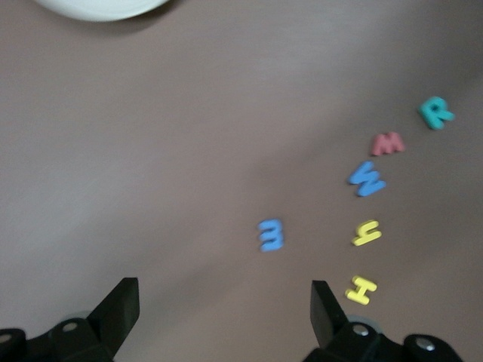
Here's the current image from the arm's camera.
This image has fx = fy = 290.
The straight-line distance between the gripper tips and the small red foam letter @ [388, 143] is 28.0 centimeters.
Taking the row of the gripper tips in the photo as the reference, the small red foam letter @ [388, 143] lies above it.
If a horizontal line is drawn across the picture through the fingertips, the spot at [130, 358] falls below it.
